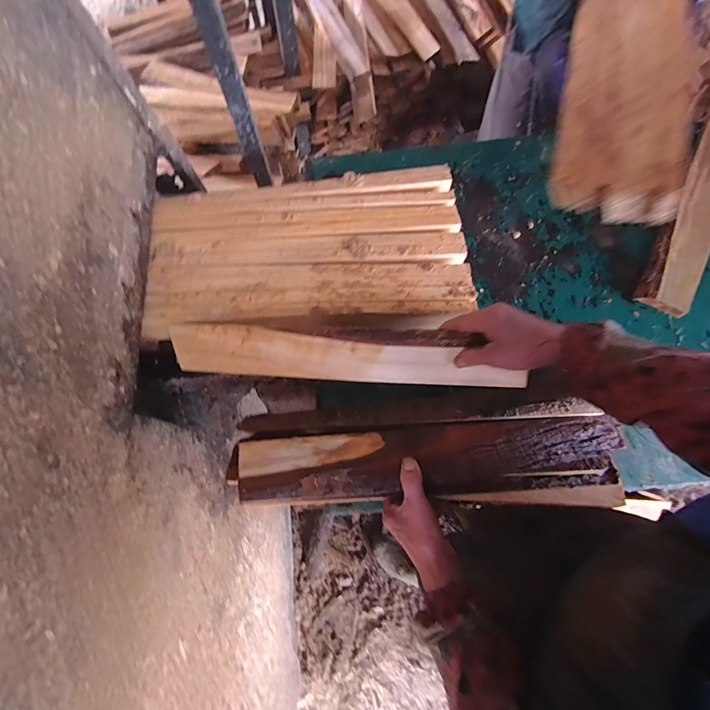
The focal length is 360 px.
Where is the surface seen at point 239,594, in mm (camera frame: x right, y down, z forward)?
(-227, 470, 697)

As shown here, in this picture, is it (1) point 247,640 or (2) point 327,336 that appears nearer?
(2) point 327,336

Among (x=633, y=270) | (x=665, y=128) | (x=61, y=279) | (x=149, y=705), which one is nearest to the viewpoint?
(x=61, y=279)

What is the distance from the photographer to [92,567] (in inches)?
13.75

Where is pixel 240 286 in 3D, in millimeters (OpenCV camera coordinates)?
(-164, -99, 510)

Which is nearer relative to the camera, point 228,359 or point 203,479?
point 228,359

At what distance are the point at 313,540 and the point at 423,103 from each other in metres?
1.633

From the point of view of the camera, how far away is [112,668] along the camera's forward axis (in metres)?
0.357

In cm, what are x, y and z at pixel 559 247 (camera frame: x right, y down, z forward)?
(36.7, -19.3, 63.8)

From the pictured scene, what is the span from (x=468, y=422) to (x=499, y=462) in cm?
6.4

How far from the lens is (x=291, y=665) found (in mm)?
993

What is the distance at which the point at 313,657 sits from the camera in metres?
1.087

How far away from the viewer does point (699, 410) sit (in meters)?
0.340

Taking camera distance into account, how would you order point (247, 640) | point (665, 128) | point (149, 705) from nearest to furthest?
point (149, 705) → point (665, 128) → point (247, 640)

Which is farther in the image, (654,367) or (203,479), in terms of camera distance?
(203,479)

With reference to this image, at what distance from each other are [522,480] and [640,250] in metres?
0.460

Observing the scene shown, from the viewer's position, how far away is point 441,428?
468mm

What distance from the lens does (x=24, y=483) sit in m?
0.289

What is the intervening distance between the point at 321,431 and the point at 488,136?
0.996 metres

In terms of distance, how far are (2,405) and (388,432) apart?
0.375 meters

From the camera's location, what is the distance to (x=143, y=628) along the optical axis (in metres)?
0.408

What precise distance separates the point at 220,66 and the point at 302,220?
0.977 feet

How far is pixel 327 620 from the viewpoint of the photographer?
1.128 m
